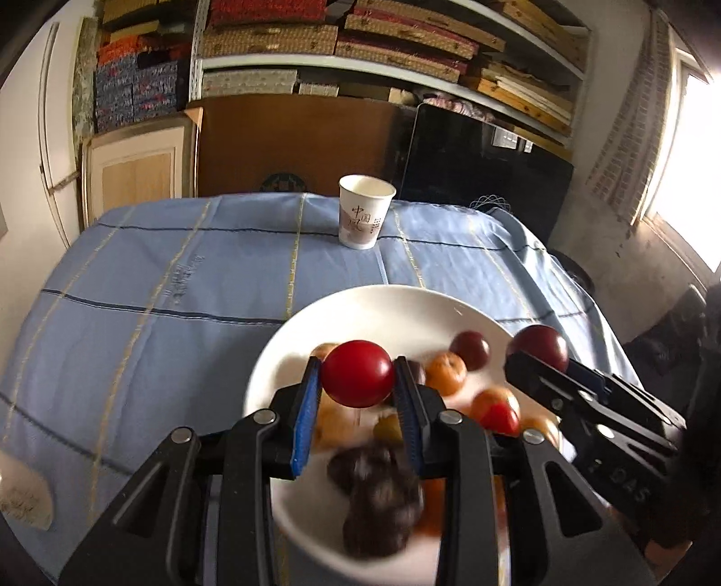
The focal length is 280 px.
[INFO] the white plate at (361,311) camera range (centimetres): 25
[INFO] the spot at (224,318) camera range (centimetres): 25
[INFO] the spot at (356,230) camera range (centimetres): 35
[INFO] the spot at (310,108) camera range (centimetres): 90
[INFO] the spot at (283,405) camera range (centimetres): 9
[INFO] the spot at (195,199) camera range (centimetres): 40
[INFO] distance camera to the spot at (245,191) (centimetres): 105
